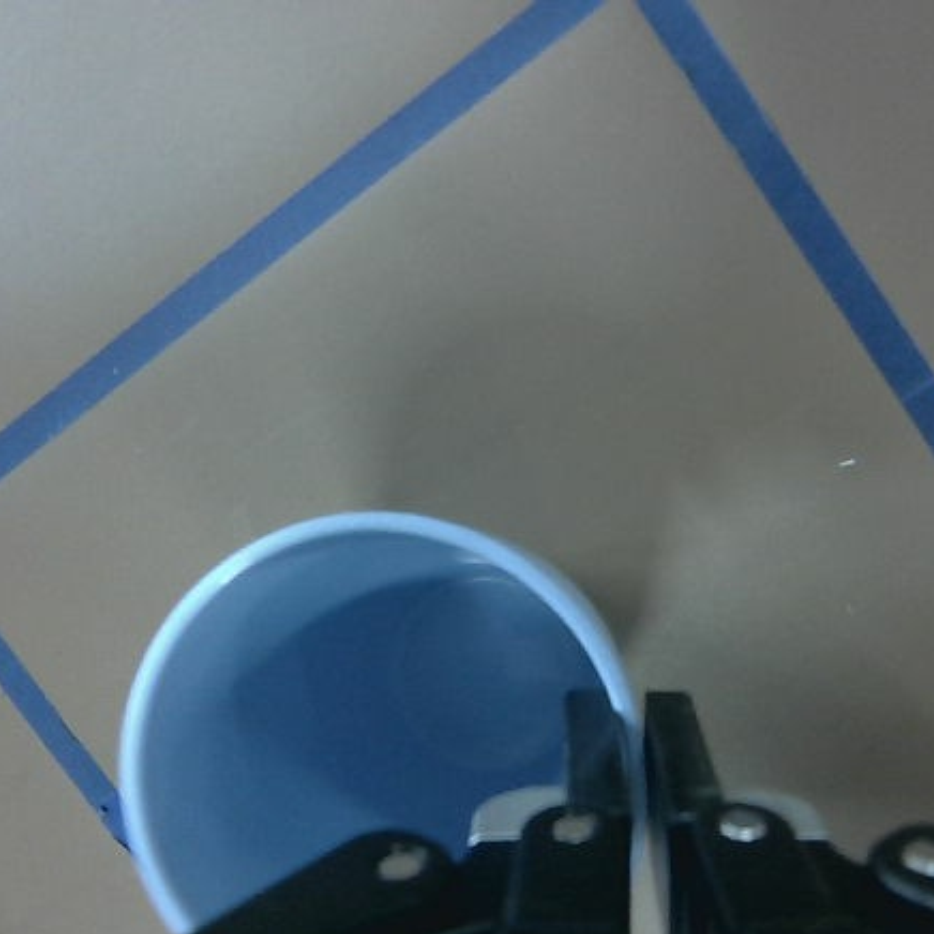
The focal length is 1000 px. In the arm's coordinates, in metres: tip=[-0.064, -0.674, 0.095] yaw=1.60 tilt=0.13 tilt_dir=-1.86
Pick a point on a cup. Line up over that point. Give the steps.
Cup: at (367, 673)
Where the gripper would land: (631, 752)
Offset right in the picture ≈ -0.069 m
Offset up in the picture ≈ -0.014 m, after correcting for the viewing angle (in raw pixels, the point is above the landing spot)
Picture right, in the arm's axes = (cos(yaw), sin(yaw)) = (cos(1.60), sin(1.60)) = (-0.029, 1.000)
Picture up, in the arm's axes = (-sin(yaw), cos(yaw)) = (-1.000, -0.029)
Move = offset right * picture right + offset up * picture up = -0.069 * (-0.029, 1.000) + (-0.014) * (-1.000, -0.029) = (0.016, -0.069) m
Target = tip + move = (-0.064, -0.674) + (0.016, -0.069) = (-0.048, -0.743) m
Length of the move = sqrt(0.016^2 + (-0.069)^2) = 0.071 m
Lined up already (within 0.02 m)? 0.071 >= 0.02, so no
